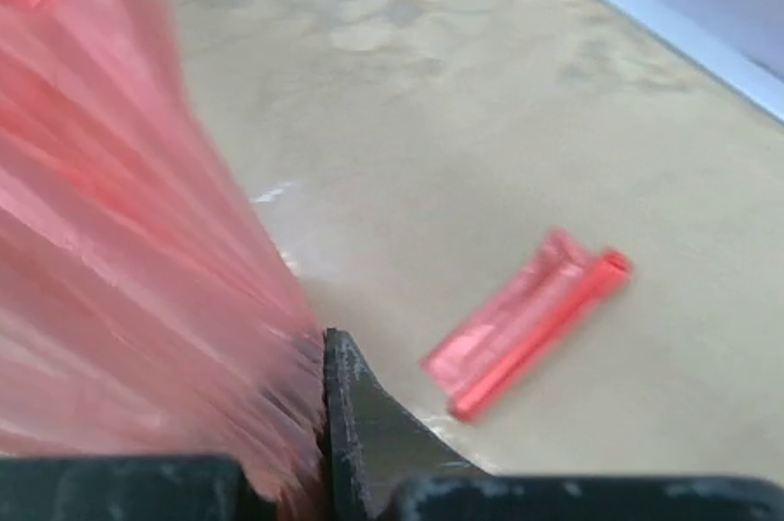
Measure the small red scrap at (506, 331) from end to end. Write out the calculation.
Physical span ≈ 11.3 cm
Edge pixels: (443, 388), (593, 253)
Apparent span = √((593 − 443)² + (388 − 253)²) = 202 px
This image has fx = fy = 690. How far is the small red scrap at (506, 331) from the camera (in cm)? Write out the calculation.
Distance from the camera = focal length × physical span / apparent span = 690 × 11.3 / 202 = 38.6 cm
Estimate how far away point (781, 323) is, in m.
0.36
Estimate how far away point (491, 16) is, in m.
0.44
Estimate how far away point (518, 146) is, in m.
0.41
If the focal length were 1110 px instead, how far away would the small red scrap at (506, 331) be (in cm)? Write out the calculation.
Distance from the camera = focal length × physical span / apparent span = 1110 × 11.3 / 202 = 62.1 cm
